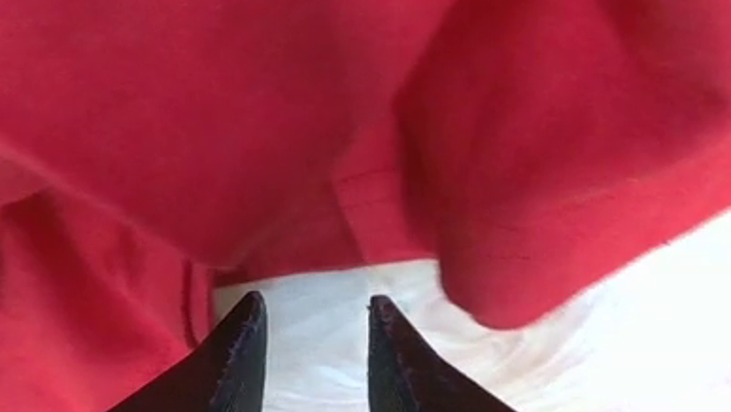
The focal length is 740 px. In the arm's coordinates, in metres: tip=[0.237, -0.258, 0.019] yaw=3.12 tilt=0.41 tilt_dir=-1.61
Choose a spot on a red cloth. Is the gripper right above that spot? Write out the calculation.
Red cloth: at (74, 38)
Going straight down, the gripper lands at: (315, 294)
Offset right in the picture ≈ -0.027 m
Offset up in the picture ≈ 0.066 m
Picture right, in the arm's axes = (cos(yaw), sin(yaw)) = (cos(3.12), sin(3.12)) = (-1.000, 0.022)
Picture up, in the arm's axes = (-sin(yaw), cos(yaw)) = (-0.022, -1.000)
Move = offset right · picture right + offset up · picture up = -0.027 · (-1.000, 0.022) + 0.066 · (-0.022, -1.000) = (0.026, -0.067) m
Goal = tip + move = (0.237, -0.258) + (0.026, -0.067) = (0.263, -0.325) m
Distance to move = √(0.026² + (-0.067)²) = 0.072 m
Lined up (within 0.02 m)? 0.072 ≥ 0.02, so no
